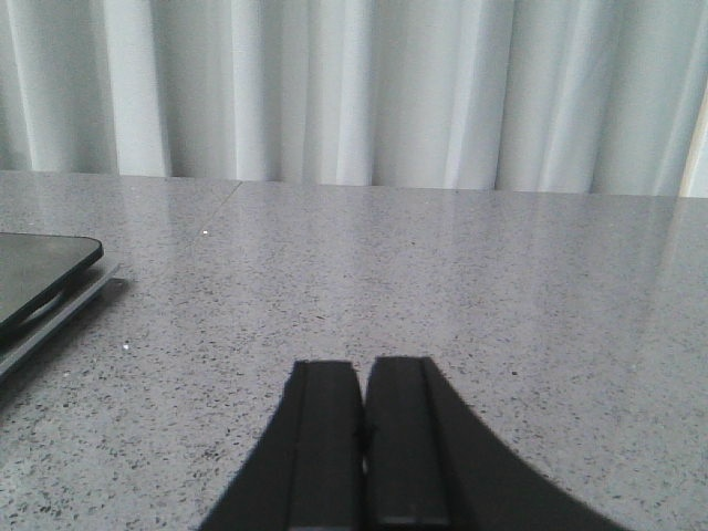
farther object (the spot at <685, 287> | the spot at <524, 135>)	The spot at <524, 135>.
the spot at <167, 261> distance from viewpoint	443 millimeters.
the spot at <657, 447> camera depth	259 millimeters.
camera range to the spot at <97, 242>	371 millimeters.
the spot at <516, 366> z distance from camera	319 millimeters.
measured depth of the spot at <366, 266>	450 millimeters.
